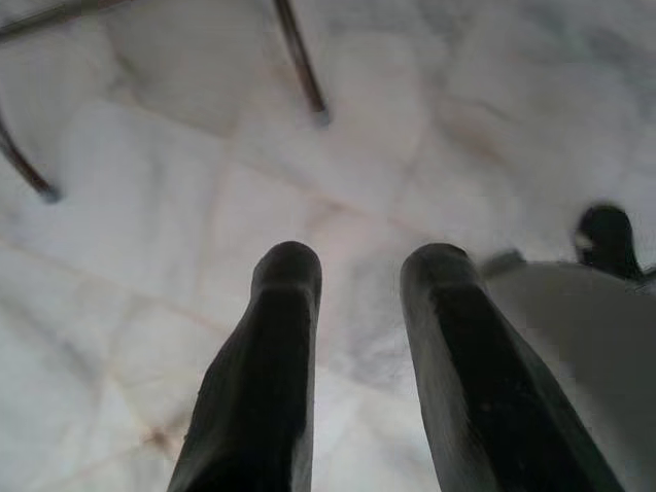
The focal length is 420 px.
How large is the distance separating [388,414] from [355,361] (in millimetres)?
93

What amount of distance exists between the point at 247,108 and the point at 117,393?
0.498 m

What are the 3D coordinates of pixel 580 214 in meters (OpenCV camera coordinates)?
(0.344, -0.043, 0.564)

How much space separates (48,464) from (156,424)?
219 mm

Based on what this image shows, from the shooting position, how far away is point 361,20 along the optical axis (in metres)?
0.586

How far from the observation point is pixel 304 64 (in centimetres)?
52.5

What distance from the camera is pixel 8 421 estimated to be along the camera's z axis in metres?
0.722

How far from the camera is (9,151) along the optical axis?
0.614m

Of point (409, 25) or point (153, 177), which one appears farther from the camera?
point (153, 177)

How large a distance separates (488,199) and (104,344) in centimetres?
63.0

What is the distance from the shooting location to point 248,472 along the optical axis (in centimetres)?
6.6

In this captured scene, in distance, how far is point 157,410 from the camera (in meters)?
0.670

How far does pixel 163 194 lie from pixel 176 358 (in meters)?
0.257

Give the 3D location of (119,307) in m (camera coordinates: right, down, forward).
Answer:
(-0.329, 0.097, 0.664)

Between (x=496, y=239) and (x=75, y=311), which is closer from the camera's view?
(x=496, y=239)

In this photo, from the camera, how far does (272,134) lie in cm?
61.2

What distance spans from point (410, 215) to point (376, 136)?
122mm

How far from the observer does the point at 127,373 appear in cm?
67.2

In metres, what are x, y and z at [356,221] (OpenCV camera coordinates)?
(0.042, -0.035, 0.605)

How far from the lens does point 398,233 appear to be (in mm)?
599

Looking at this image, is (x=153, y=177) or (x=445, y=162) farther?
(x=153, y=177)
